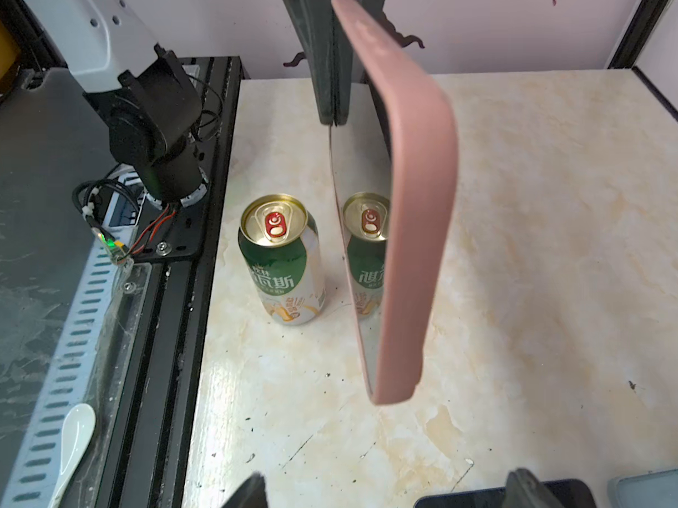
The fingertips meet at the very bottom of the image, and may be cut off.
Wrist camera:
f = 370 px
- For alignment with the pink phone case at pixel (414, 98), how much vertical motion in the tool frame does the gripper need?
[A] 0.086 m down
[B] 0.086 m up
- [B] 0.086 m up
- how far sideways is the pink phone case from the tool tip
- 0.004 m to the right
